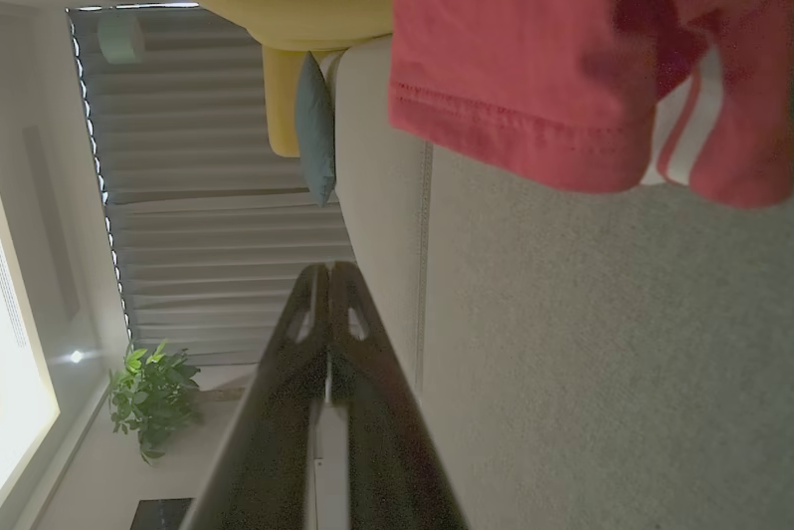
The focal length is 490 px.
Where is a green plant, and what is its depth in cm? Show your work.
Position in the image: (151, 399)
Edge pixels: (115, 431), (187, 363)
Span in the image = √((187 - 115)² + (431 - 363)²) = 99 px
Real span ≈ 76.1 cm
Depth = focal length · real span / span in the image = 490 · 76.1 / 99 = 376.7 cm
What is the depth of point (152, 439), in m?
3.589
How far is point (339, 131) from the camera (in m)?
1.466
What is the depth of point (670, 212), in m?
0.151
